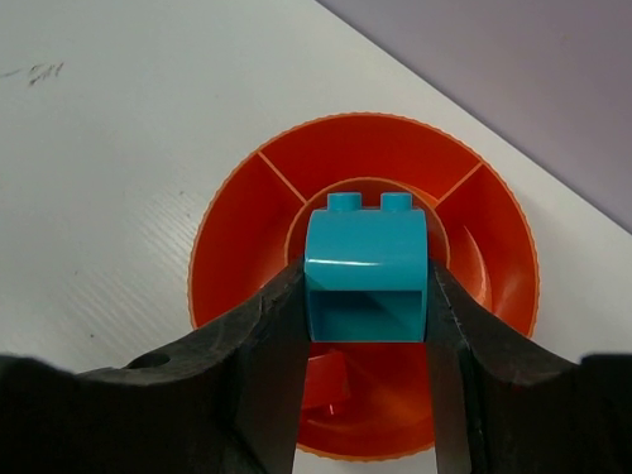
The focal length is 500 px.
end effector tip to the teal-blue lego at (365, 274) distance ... 0.012 m
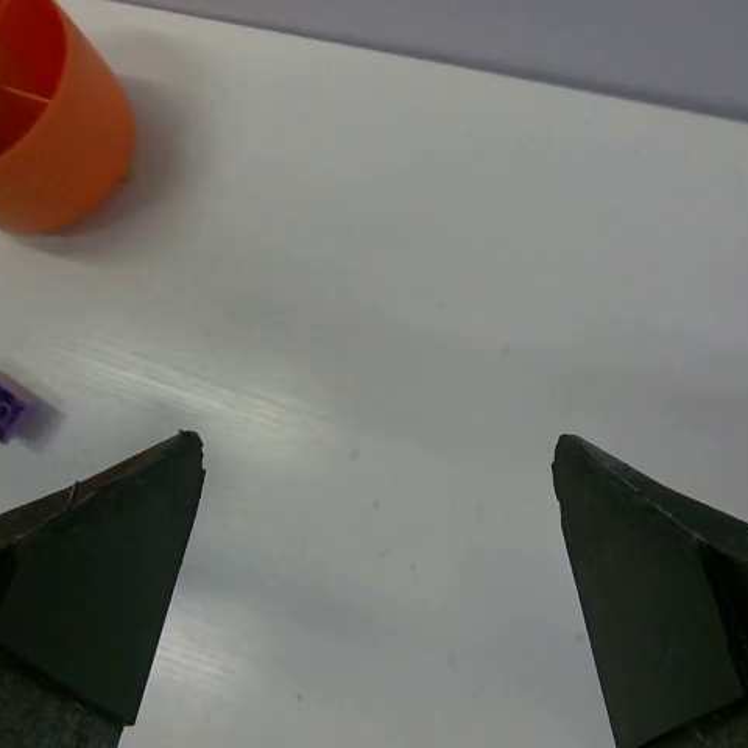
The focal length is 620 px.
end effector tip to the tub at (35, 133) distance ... 0.334 m
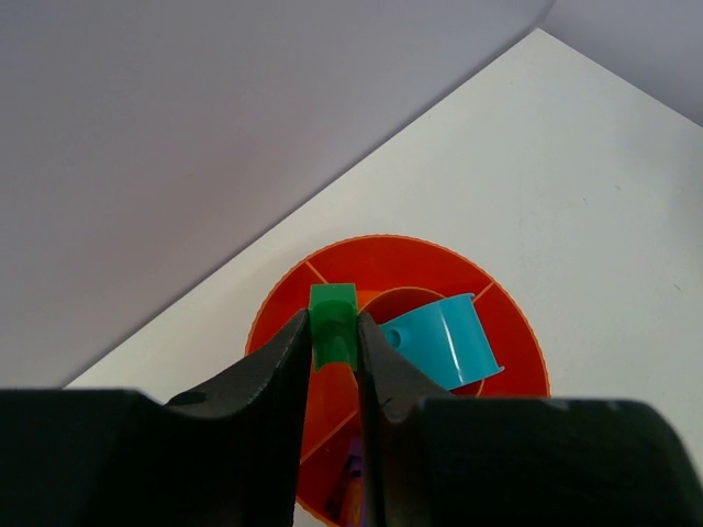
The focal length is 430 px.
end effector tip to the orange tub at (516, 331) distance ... 0.128 m
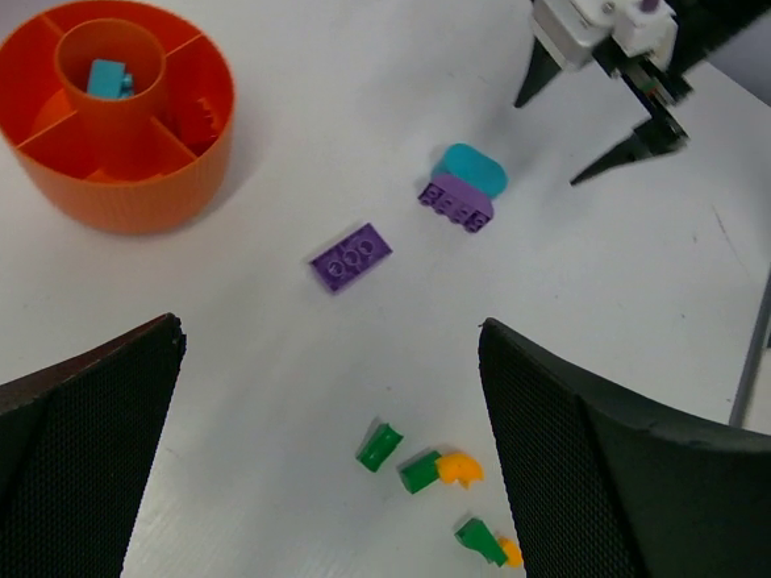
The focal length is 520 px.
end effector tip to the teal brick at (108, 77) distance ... 0.276 m
